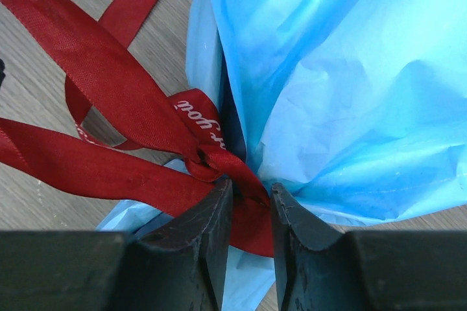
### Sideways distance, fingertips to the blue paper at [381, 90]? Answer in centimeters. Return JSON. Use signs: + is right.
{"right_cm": 6.0}

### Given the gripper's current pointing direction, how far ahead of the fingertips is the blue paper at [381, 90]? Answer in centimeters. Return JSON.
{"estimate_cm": 2.3}

